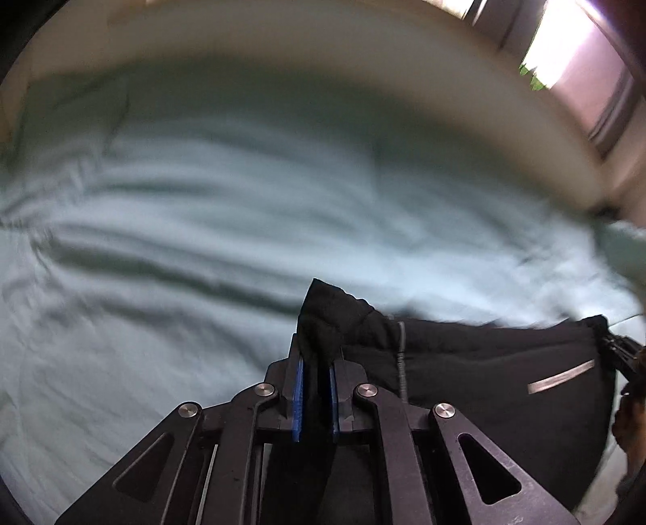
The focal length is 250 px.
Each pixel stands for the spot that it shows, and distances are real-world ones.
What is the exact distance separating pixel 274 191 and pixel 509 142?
512 millimetres

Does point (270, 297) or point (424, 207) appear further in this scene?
point (424, 207)

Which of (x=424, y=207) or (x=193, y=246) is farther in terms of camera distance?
(x=424, y=207)

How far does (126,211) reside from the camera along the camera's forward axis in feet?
0.602

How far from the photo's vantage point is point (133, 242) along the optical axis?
0.573 ft

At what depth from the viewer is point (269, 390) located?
7.7cm

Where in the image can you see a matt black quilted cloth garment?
(485, 355)

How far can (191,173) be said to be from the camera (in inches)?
8.35

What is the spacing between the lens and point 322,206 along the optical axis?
0.753 ft

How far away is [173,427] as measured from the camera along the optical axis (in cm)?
5.5

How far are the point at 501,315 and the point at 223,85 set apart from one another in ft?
1.595

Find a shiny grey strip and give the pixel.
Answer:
(561, 376)

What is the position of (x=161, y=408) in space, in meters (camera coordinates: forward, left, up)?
(0.132, 0.110, -0.094)

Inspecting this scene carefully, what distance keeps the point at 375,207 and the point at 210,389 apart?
22.3 cm

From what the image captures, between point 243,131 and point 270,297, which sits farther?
point 243,131

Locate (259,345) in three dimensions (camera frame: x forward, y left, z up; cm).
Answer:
(17.1, 4.2, -5.0)

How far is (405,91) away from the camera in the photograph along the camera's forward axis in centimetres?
33.0

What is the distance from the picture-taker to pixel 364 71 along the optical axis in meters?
0.320

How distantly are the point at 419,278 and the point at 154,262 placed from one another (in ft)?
0.772
